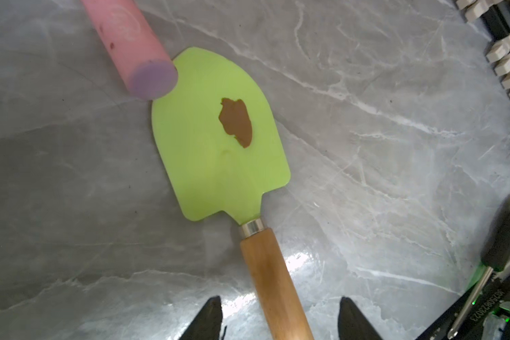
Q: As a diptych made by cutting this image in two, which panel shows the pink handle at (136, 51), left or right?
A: left
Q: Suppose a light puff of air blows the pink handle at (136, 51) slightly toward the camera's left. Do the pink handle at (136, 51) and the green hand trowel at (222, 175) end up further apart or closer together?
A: further apart
